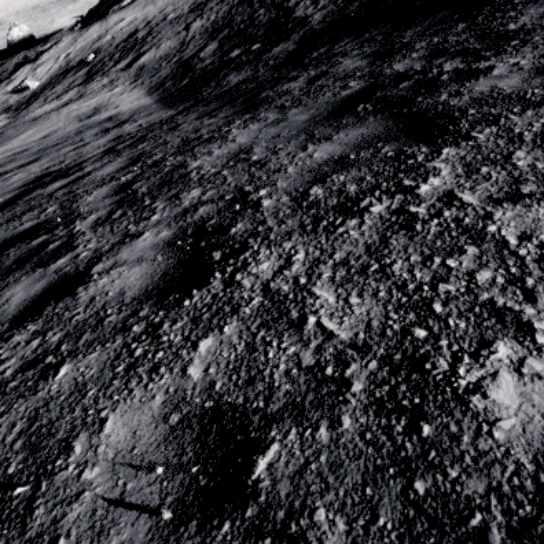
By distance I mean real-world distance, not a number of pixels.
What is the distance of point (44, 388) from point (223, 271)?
107cm

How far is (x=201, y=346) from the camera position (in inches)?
73.3

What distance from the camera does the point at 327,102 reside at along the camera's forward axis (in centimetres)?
545

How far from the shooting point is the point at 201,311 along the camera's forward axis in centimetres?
211

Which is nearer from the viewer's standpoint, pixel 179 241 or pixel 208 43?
pixel 179 241

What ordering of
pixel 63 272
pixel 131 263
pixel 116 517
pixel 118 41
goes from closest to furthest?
pixel 116 517
pixel 131 263
pixel 63 272
pixel 118 41

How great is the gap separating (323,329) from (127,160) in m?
5.71

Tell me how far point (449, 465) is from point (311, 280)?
3.47ft

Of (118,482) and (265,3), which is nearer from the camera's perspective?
(118,482)

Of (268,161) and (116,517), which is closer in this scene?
(116,517)

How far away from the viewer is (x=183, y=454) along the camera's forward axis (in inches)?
54.9

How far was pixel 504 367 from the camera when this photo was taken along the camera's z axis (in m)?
1.39

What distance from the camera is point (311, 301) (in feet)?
6.35

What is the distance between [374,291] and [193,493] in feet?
3.50

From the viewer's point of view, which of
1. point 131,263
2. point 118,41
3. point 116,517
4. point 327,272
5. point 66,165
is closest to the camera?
point 116,517

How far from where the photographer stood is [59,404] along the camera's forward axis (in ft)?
5.82

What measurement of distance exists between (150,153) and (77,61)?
2551 centimetres

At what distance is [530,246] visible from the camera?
1864mm

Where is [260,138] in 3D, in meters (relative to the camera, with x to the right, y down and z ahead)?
(-0.15, -1.48, 4.98)

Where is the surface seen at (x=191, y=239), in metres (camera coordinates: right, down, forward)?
(-0.55, -0.21, 2.96)

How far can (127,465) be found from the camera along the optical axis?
4.63 feet

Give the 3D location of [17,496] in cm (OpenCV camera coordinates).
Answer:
(-88, 78, 141)

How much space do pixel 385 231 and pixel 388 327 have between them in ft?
2.45
